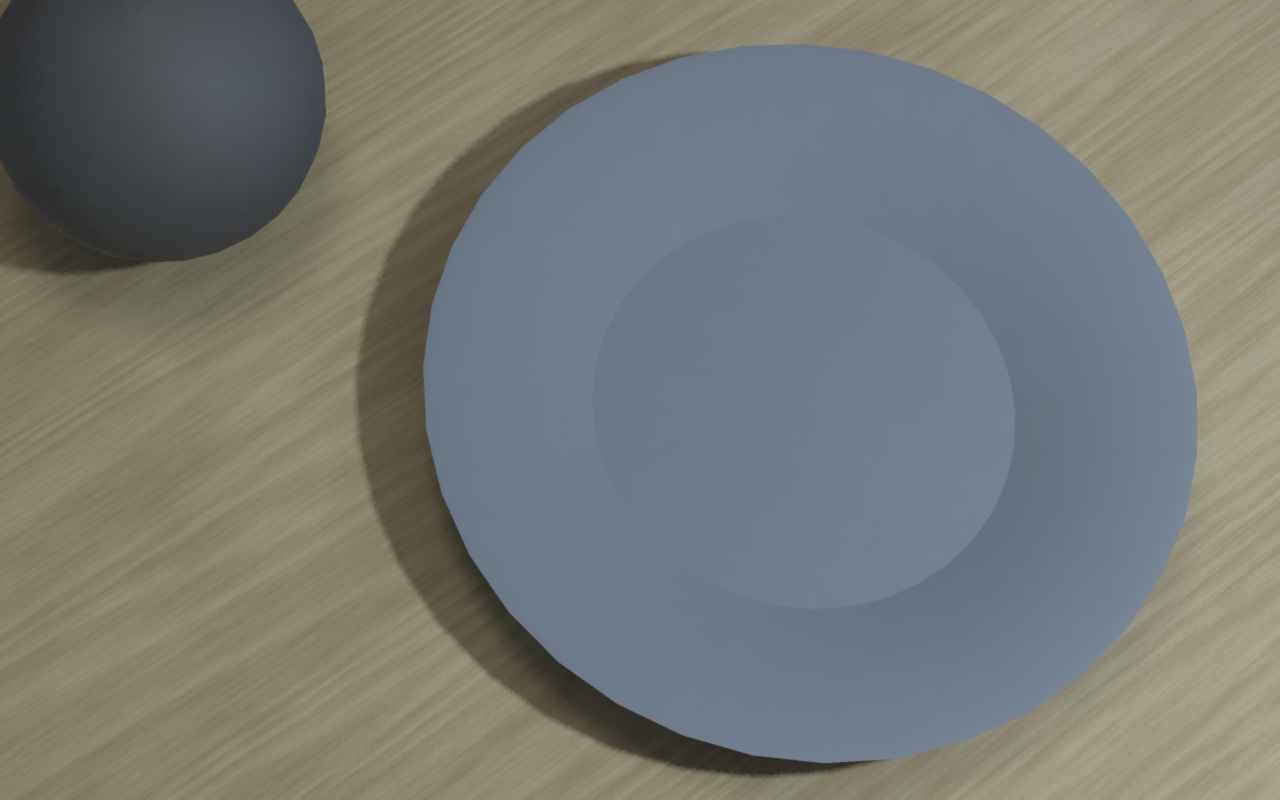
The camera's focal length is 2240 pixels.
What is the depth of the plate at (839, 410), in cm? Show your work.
Actual size ≈ 15.7 cm
Endpoints: (435, 295), (1186, 510)
Apparent size = √((1186 − 435)² + (510 − 295)²) = 781 px
Distance = focal length × actual size ÷ apparent size = 2240 × 15.7 ÷ 781 = 45.0 cm
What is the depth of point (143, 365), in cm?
46.1
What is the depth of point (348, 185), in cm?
48.0
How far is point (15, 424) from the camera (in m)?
0.454
